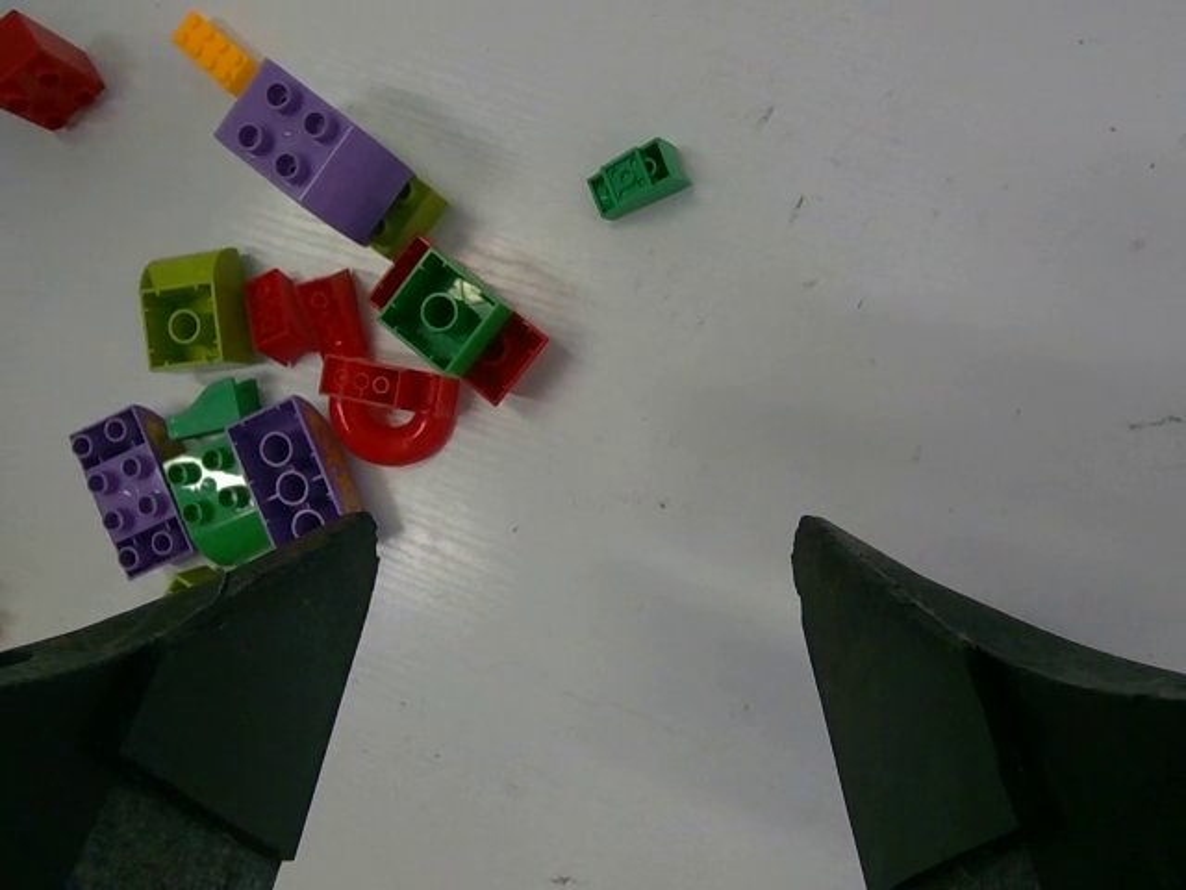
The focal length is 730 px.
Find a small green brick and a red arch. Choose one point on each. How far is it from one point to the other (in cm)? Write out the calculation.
Small green brick: pixel (636, 178), depth ~ 26.4 cm
Red arch: pixel (395, 412), depth ~ 28.9 cm
Gap in the image plane ~ 12.6 cm
Depth gap = 28.9 - 26.4 = 2.5 cm
Straight-line distance = sqrt(gap in the image plane**2 + depth gap**2) = sqrt(12.6**2 + 2.5**2) = 12.8 cm
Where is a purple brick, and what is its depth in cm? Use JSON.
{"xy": [310, 147], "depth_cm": 23.4}
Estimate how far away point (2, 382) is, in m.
0.310
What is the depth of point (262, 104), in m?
0.234
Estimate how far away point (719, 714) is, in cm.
28.1
